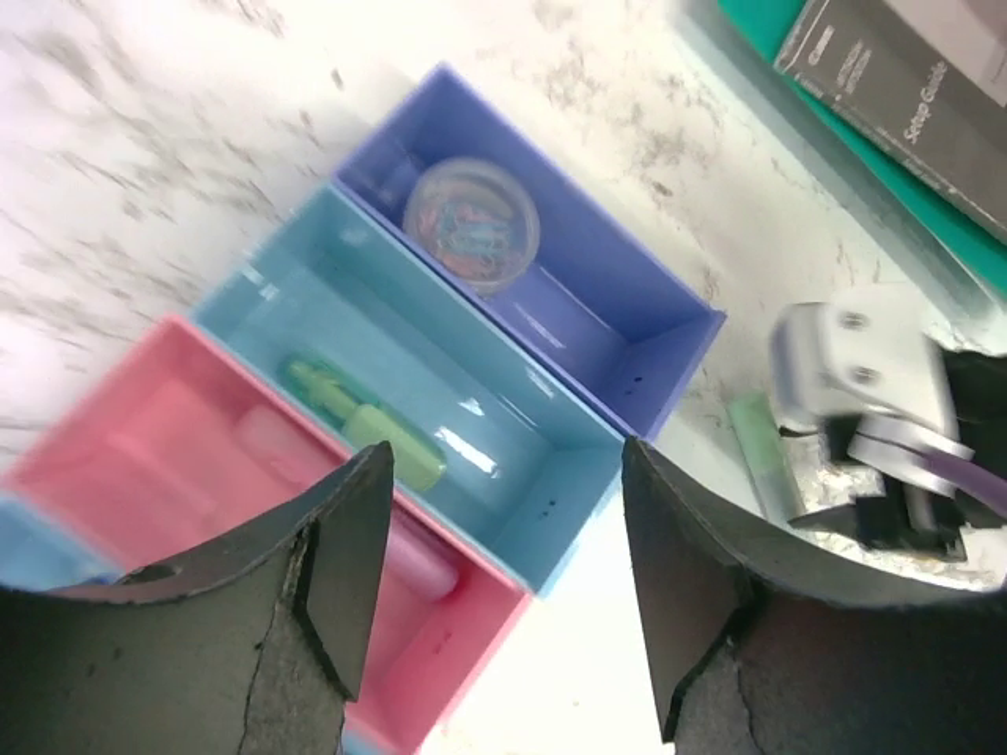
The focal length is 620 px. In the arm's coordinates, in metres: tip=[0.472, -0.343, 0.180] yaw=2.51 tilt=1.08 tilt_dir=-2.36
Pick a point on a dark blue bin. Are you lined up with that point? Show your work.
Dark blue bin: pixel (631, 338)
Going straight down, the gripper lands at: (422, 475)
Offset right in the picture ≈ 0.114 m
Offset up in the picture ≈ 0.073 m
Picture right, in the arm's axes = (cos(yaw), sin(yaw)) = (cos(2.51), sin(2.51)) = (-0.807, 0.590)
Picture up, in the arm's axes = (-sin(yaw), cos(yaw)) = (-0.590, -0.807)
Move = offset right * picture right + offset up * picture up = 0.114 * (-0.807, 0.590) + 0.073 * (-0.590, -0.807) = (-0.135, 0.008) m
New position = tip + move = (0.472, -0.343) + (-0.135, 0.008) = (0.337, -0.335) m
Distance to move = sqrt((-0.135)^2 + 0.008^2) = 0.135 m
Lined up (within 0.02 m)? 0.135 >= 0.02, so no
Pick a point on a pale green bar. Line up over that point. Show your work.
Pale green bar: pixel (375, 428)
Going straight down, the gripper lands at: (422, 475)
Offset right in the picture ≈ -0.023 m
Offset up in the picture ≈ 0.021 m
Picture right, in the arm's axes = (cos(yaw), sin(yaw)) = (cos(2.51), sin(2.51)) = (-0.807, 0.590)
Picture up, in the arm's axes = (-sin(yaw), cos(yaw)) = (-0.590, -0.807)
Move = offset right * picture right + offset up * picture up = -0.023 * (-0.807, 0.590) + 0.021 * (-0.590, -0.807) = (0.006, -0.031) m
New position = tip + move = (0.472, -0.343) + (0.006, -0.031) = (0.478, -0.374) m
Distance to move = sqrt(0.006^2 + (-0.031)^2) = 0.032 m
Lined up before the move (within 0.02 m)? 0.032 >= 0.02, so no
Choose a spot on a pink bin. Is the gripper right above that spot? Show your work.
Pink bin: pixel (142, 471)
Going straight down, the gripper lands at: (422, 475)
Offset right in the picture ≈ -0.119 m
Offset up in the picture ≈ 0.001 m
Picture right, in the arm's axes = (cos(yaw), sin(yaw)) = (cos(2.51), sin(2.51)) = (-0.807, 0.590)
Picture up, in the arm's axes = (-sin(yaw), cos(yaw)) = (-0.590, -0.807)
Move = offset right * picture right + offset up * picture up = -0.119 * (-0.807, 0.590) + 0.001 * (-0.590, -0.807) = (0.095, -0.071) m
New position = tip + move = (0.472, -0.343) + (0.095, -0.071) = (0.567, -0.414) m
Distance to move = sqrt(0.095^2 + (-0.071)^2) = 0.119 m
Lined up (within 0.02 m)? 0.119 >= 0.02, so no
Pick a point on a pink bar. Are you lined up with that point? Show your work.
Pink bar: pixel (411, 552)
Going straight down, the gripper lands at: (422, 475)
Offset right in the picture ≈ -0.005 m
Offset up in the picture ≈ -0.034 m
Picture right, in the arm's axes = (cos(yaw), sin(yaw)) = (cos(2.51), sin(2.51)) = (-0.807, 0.590)
Picture up, in the arm's axes = (-sin(yaw), cos(yaw)) = (-0.590, -0.807)
Move = offset right * picture right + offset up * picture up = -0.005 * (-0.807, 0.590) + (-0.034) * (-0.590, -0.807) = (0.024, 0.024) m
New position = tip + move = (0.472, -0.343) + (0.024, 0.024) = (0.496, -0.319) m
Distance to move = sqrt(0.024^2 + 0.024^2) = 0.034 m
Lined up (within 0.02 m)? 0.034 >= 0.02, so no
